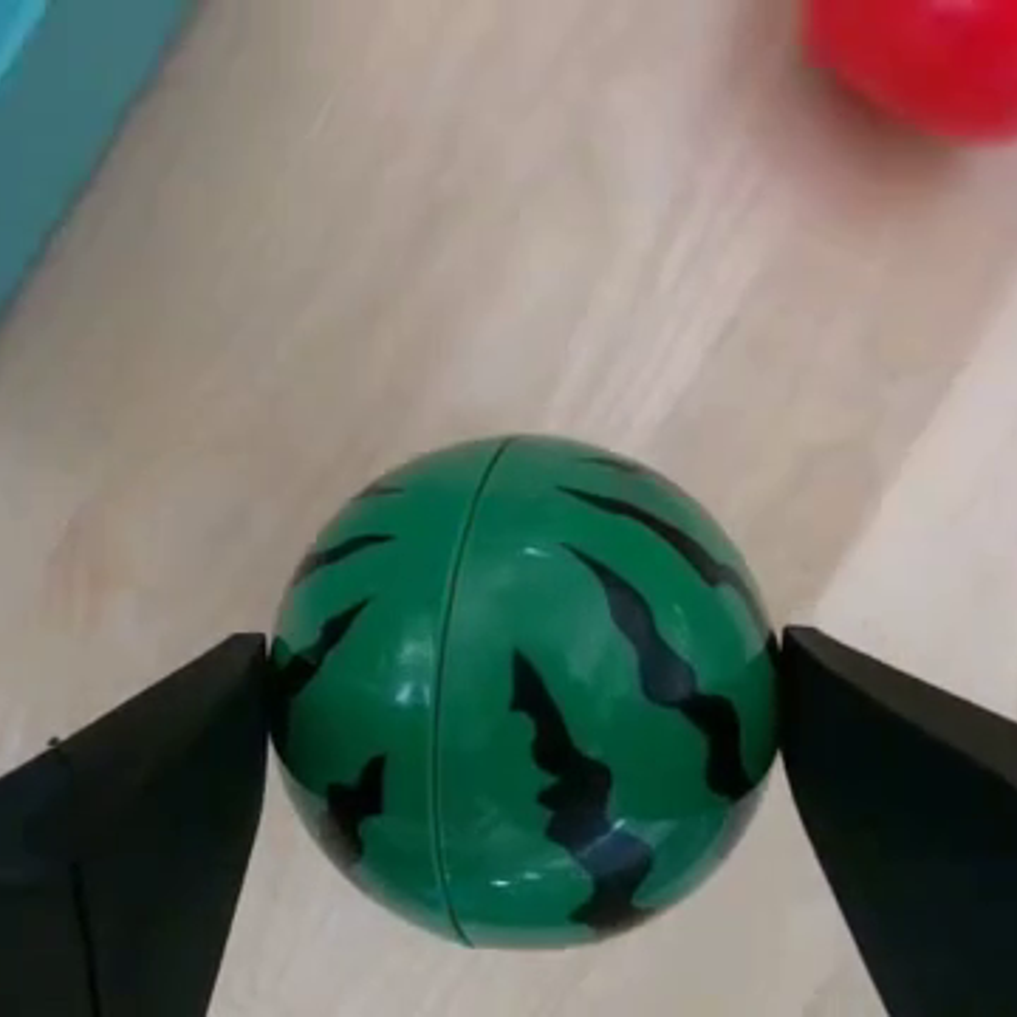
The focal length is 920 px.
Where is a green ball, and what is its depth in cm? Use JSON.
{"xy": [521, 679], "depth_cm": 8.9}
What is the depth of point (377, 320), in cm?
18.9
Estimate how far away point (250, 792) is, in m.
0.092
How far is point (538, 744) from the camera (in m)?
0.089
